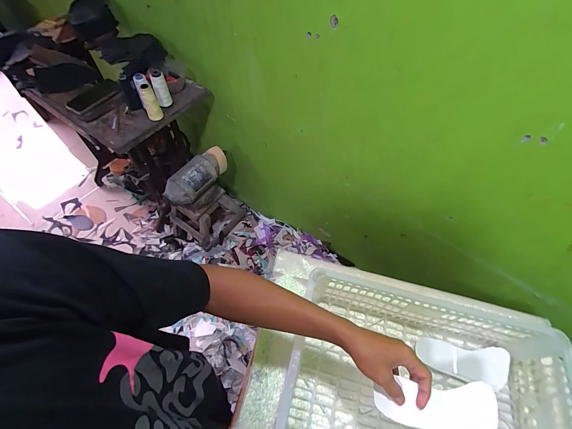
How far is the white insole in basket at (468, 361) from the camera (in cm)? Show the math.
Endpoints: (415, 351), (510, 365)
True span ≈ 19.0 cm
Span in pixels = √((510 − 415)² + (365 − 351)²) = 96 px
Focal length ≈ 290 px
Depth = focal length × true span / span in pixels = 290 × 19.0 / 96 = 57.4 cm
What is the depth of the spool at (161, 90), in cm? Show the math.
Endpoints: (154, 69), (167, 107)
True span ≈ 13.4 cm
Span in pixels = √((167 − 154)² + (107 − 69)²) = 40 px
Depth = focal length × true span / span in pixels = 290 × 13.4 / 40 = 97.2 cm
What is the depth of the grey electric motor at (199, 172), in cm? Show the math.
Endpoints: (169, 201), (225, 154)
True span ≈ 29.4 cm
Span in pixels = √((225 − 169)² + (201 − 154)²) = 73 px
Depth = focal length × true span / span in pixels = 290 × 29.4 / 73 = 116.8 cm
